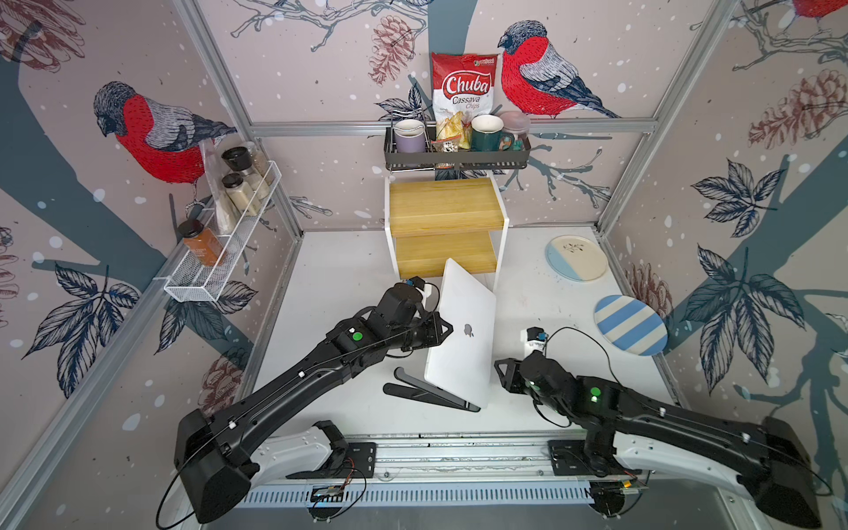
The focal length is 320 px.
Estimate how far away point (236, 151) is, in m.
0.81
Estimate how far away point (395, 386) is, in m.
0.85
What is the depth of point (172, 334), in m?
0.69
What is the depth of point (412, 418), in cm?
81.2
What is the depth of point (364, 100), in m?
0.92
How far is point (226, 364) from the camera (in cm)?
85.9
